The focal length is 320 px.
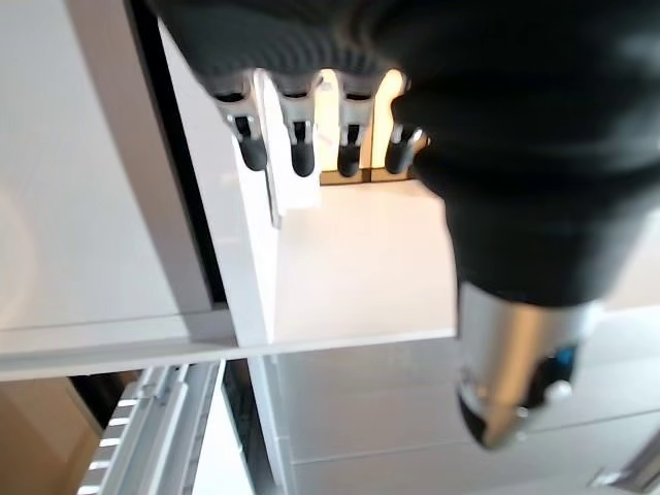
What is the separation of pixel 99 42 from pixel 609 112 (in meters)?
0.276

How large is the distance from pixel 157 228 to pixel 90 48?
0.130 m

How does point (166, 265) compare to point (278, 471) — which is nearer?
point (166, 265)

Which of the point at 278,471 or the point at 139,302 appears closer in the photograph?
the point at 139,302

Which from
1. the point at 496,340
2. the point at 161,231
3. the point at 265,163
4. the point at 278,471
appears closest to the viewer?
the point at 496,340

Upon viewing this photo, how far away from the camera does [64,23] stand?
0.198 m

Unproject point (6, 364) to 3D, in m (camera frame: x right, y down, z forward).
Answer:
(-0.358, 0.109, 0.346)

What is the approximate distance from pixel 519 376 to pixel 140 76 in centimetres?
27.1

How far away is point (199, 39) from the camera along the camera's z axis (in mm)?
66

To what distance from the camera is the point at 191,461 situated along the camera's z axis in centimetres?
33.1

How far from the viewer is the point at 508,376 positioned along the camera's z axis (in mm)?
66

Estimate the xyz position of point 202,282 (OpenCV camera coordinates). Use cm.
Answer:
(-13.0, 1.7, 31.4)

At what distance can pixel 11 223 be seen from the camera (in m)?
0.267

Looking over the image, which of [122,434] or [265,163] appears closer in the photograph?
[265,163]

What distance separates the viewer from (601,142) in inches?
1.57

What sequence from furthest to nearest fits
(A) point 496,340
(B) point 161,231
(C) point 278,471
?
(C) point 278,471, (B) point 161,231, (A) point 496,340

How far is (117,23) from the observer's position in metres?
0.199

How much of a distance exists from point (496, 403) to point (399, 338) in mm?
341

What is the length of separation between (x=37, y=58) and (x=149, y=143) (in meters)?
0.079

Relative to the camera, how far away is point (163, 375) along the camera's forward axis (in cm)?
40.6

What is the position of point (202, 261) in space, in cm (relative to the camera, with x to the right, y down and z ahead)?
(-12.7, -0.3, 30.5)

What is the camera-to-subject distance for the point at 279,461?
570 millimetres

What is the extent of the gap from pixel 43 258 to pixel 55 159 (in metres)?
0.100
